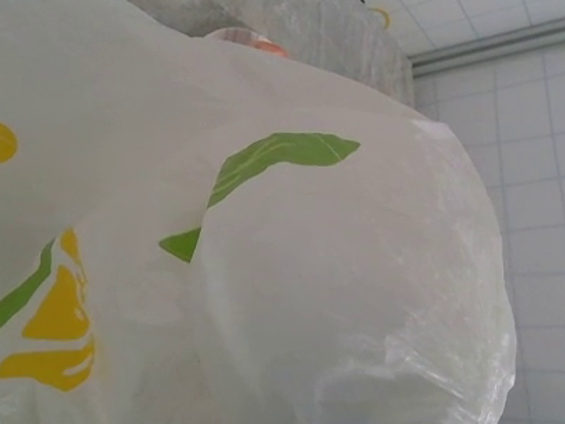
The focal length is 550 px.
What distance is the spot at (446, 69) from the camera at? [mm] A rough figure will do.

914 mm

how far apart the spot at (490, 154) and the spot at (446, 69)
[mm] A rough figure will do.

165 mm

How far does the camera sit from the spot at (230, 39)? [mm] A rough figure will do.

404 mm

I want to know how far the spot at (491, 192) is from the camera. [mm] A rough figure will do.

862 mm

